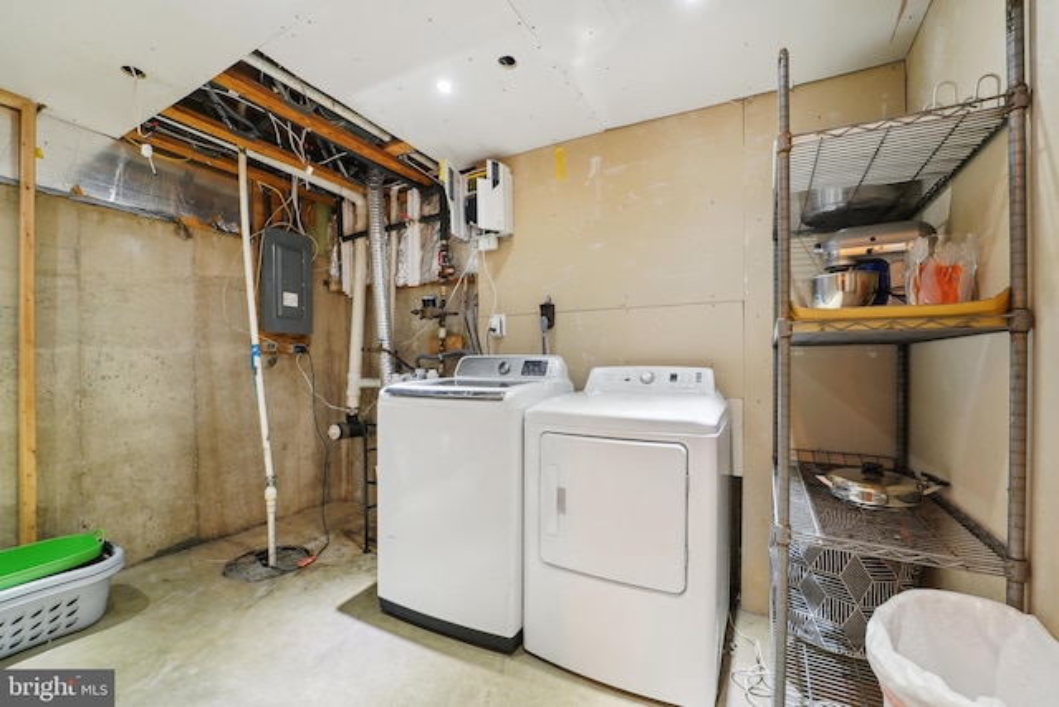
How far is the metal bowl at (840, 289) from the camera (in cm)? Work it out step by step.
Opposite edges: (809, 290), (878, 285)
Physical size ~ 18.6 cm
Apparent size = sqrt((878 - 809)**2 + (290 - 285)**2) = 69 px
Focal length ~ 440 px
Depth = focal length * physical size / apparent size = 440 * 18.6 / 69 = 118.6 cm
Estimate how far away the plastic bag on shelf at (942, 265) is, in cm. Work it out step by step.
Opposite edges: (906, 270), (977, 270)
Physical size ~ 17.9 cm
Apparent size = 977 - 906 = 71 px
Depth = focal length * physical size / apparent size = 440 * 17.9 / 71 = 110.9 cm
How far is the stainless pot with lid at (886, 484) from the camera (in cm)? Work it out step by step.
Opposite edges: (815, 474), (942, 487)
Physical size ~ 40.1 cm
Apparent size = sqrt((942 - 815)**2 + (487 - 474)**2) = 128 px
Depth = focal length * physical size / apparent size = 440 * 40.1 / 128 = 137.8 cm
